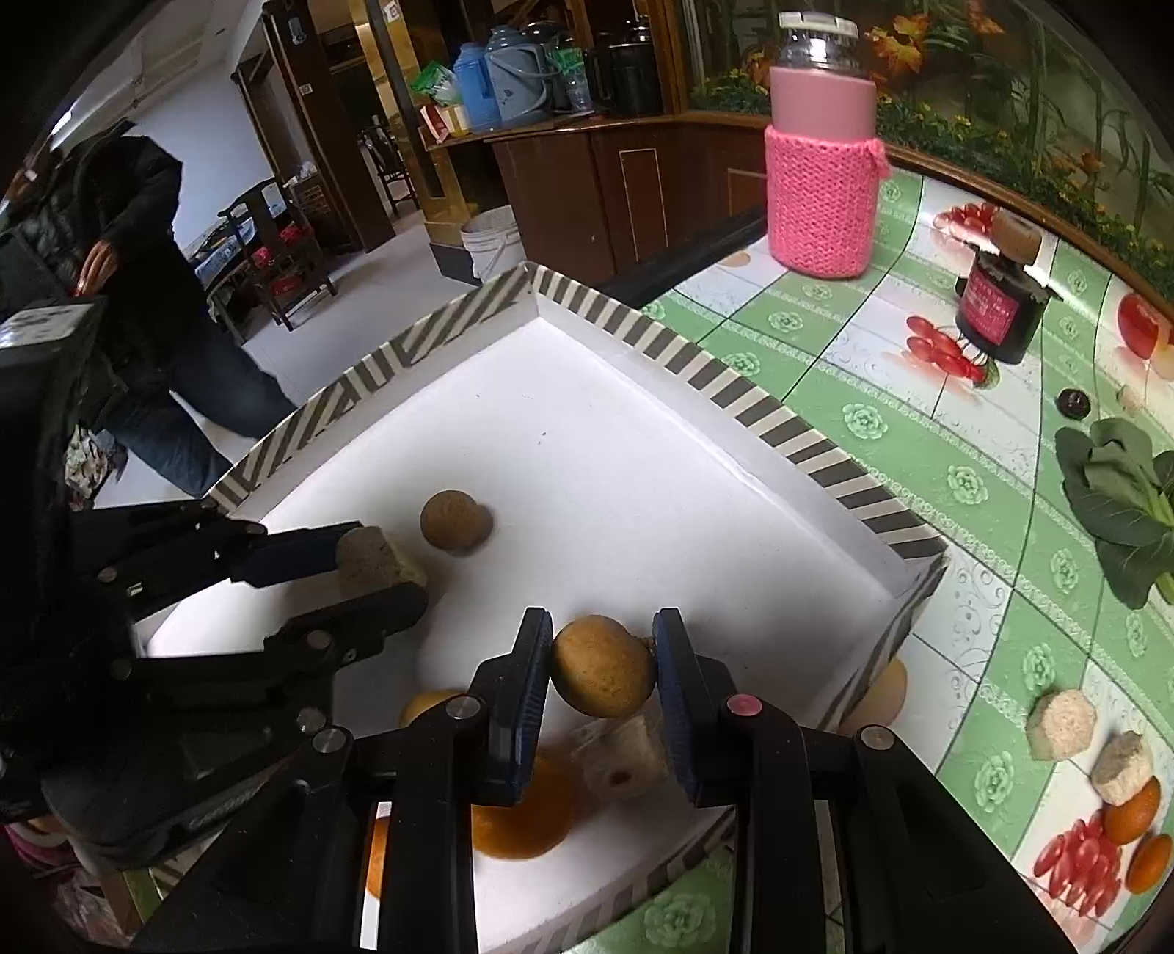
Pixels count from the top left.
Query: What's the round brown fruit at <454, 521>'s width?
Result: 2.5 cm
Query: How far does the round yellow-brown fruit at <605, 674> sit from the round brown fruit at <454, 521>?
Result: 8.3 cm
